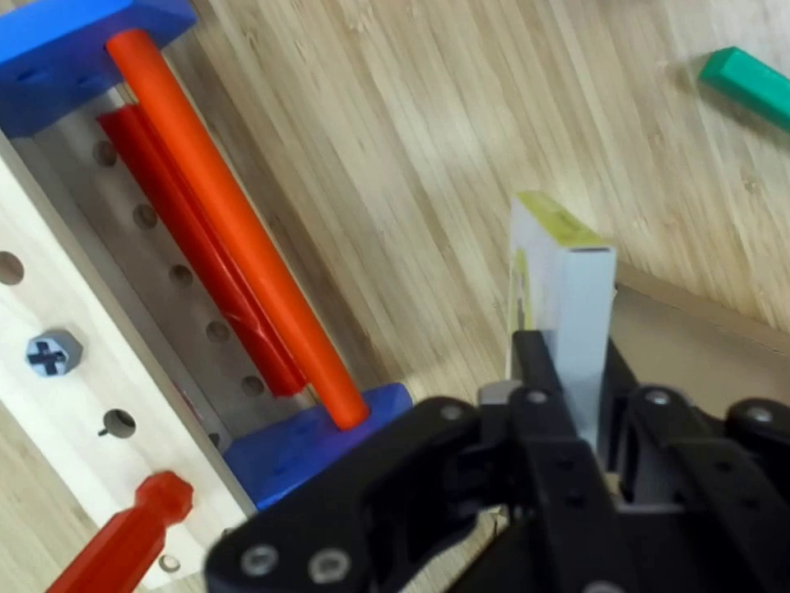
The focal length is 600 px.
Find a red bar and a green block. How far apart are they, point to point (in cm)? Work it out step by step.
Red bar: at (126, 126), depth ~ 33.5 cm
Green block: at (737, 75), depth ~ 29.1 cm
Difference in the image plane ~ 31.8 cm
Depth difference = 33.5 - 29.1 = 4.4 cm
Straight-line distance = sqrt(difference in the image plane**2 + depth difference**2) = sqrt(31.8**2 + 4.4**2) = 32.1 cm
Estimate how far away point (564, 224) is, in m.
0.156
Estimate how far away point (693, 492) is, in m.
0.094
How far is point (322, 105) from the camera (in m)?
0.336
